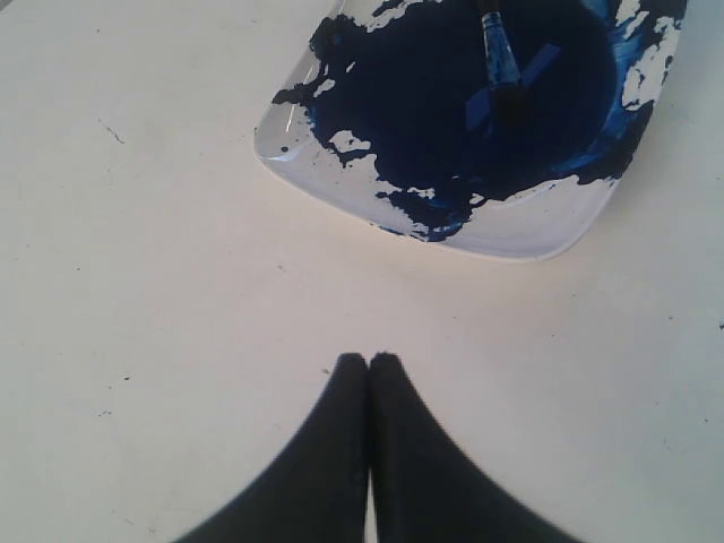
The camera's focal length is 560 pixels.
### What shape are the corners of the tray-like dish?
The dish has rounded corners.

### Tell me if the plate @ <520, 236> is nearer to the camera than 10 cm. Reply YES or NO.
NO

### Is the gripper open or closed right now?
The gripper looks closed, with its two dark fingers together.

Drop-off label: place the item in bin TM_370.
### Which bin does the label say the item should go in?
The label says it should go in bin TM_370.

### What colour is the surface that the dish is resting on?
The surface is an off-white colour.

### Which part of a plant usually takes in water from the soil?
The roots

